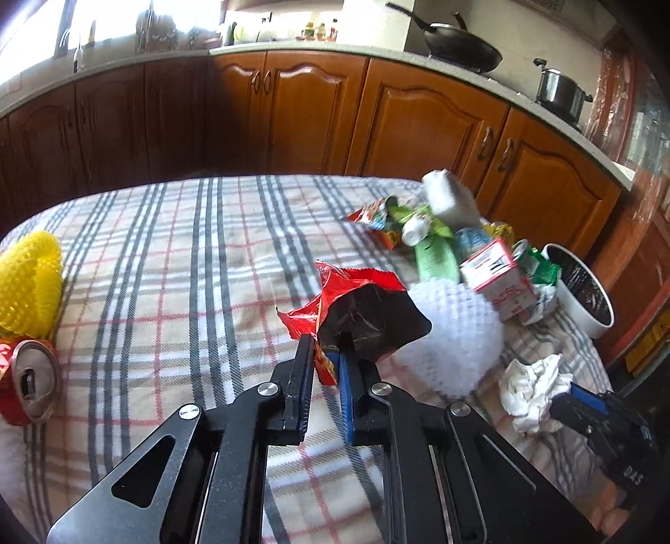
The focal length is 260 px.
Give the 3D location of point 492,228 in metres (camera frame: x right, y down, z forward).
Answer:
(0.203, -0.056, 0.258)

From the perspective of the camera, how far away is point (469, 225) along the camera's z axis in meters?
0.225

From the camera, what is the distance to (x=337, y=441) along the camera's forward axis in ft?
0.403

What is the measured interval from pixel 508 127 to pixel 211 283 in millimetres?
798

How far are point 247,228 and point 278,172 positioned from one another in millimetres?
914

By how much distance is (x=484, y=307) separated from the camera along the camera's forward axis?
0.137 m

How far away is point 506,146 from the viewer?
529mm

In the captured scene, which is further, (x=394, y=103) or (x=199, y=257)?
(x=394, y=103)

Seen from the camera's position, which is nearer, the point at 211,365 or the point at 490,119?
the point at 211,365

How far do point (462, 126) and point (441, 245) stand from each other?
621mm

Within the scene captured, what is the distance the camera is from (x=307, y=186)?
0.331 m

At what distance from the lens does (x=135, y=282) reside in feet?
0.573

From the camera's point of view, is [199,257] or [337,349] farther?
[199,257]

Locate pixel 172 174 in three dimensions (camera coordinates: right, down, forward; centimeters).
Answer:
(-80.8, -54.3, 114.8)

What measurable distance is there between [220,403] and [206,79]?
1.474 m

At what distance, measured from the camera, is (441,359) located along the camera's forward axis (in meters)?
0.128

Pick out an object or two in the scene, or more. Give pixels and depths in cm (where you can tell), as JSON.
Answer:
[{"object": "white foam net", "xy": [456, 334]}, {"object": "plaid tablecloth", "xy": [167, 268], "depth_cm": 19.4}, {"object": "red snack wrapper", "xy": [356, 309], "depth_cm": 10.9}]

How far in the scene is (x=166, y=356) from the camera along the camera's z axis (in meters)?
0.139
